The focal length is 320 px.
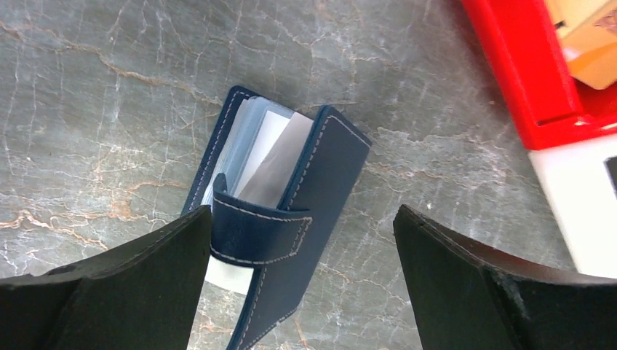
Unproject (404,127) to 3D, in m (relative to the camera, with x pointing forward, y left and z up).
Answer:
(0.188, -0.058, 0.029)

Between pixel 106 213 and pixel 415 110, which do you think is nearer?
pixel 106 213

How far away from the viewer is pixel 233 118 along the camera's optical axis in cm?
16.1

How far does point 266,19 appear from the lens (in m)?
0.164

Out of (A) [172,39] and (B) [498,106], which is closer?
(A) [172,39]

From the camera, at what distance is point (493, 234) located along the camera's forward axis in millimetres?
214

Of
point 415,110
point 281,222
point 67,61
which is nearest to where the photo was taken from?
point 281,222

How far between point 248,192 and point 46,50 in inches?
4.64

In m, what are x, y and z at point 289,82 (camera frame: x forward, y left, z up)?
(0.172, 0.010, 0.051)

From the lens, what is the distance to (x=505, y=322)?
0.067 meters

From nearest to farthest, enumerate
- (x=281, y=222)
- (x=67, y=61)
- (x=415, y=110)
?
(x=281, y=222), (x=67, y=61), (x=415, y=110)

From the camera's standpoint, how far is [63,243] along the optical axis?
0.166 metres

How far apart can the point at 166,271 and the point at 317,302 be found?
123mm

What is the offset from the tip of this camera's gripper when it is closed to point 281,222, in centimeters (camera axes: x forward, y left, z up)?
(-3.3, 0.8, 0.0)

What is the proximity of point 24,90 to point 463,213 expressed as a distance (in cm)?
25.5

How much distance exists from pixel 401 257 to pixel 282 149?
2.86 inches

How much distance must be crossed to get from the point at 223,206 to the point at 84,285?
0.052 metres

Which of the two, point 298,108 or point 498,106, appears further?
point 498,106

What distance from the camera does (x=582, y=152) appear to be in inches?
6.35

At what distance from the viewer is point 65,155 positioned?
0.159 metres

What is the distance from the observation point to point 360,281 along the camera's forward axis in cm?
20.2

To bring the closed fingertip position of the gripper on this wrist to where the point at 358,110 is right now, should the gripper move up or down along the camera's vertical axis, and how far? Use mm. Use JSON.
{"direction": "up", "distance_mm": 54}

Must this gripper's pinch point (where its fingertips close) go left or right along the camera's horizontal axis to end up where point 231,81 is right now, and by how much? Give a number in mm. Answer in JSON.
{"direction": "left", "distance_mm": 39}

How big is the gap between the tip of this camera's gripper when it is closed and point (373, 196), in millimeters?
61

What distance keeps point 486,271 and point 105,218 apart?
177 mm

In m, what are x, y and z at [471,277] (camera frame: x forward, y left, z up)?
(0.080, -0.042, -0.026)

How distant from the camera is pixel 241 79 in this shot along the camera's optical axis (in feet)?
0.548
